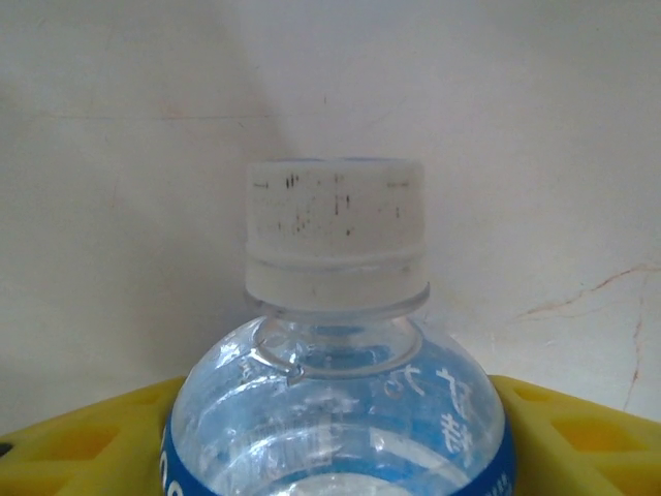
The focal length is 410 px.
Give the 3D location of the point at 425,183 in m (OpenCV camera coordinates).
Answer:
(0.023, -0.016, 0.101)

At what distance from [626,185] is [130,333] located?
13.5 centimetres

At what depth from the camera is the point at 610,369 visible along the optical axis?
0.120 m

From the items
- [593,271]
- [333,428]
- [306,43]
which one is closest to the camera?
[333,428]

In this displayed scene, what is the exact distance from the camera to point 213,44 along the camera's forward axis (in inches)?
3.48

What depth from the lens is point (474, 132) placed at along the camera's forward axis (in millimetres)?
99

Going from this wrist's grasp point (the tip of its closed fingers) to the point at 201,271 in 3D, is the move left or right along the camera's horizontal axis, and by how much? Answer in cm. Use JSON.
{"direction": "left", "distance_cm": 3.3}

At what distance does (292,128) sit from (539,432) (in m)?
0.078

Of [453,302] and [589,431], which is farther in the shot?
[453,302]

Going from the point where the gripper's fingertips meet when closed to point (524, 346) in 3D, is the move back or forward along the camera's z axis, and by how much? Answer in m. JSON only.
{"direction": "forward", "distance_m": 0.022}

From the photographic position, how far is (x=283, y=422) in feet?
0.210

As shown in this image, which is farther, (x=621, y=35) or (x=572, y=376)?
(x=572, y=376)

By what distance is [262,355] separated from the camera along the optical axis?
0.242ft

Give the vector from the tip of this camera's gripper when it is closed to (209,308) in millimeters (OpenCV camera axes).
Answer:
(-32, -19, 9)

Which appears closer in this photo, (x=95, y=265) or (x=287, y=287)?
(x=287, y=287)

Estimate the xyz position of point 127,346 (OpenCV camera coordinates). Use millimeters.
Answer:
(-52, 25, 102)

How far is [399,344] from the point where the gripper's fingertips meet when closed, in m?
0.028

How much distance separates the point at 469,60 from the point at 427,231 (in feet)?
0.138

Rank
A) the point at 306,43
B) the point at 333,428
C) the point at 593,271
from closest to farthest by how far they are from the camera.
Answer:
1. the point at 333,428
2. the point at 306,43
3. the point at 593,271

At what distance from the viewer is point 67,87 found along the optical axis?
87mm

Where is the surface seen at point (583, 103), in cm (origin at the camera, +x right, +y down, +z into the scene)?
(6.3, -3.6, 10.1)

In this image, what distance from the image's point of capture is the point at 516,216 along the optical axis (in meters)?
0.106

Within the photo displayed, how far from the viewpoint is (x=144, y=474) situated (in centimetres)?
6.9

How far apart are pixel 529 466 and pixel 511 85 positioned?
0.083 meters

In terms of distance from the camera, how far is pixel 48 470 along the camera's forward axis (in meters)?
0.058

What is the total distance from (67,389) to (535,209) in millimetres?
130

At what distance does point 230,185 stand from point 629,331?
120 millimetres
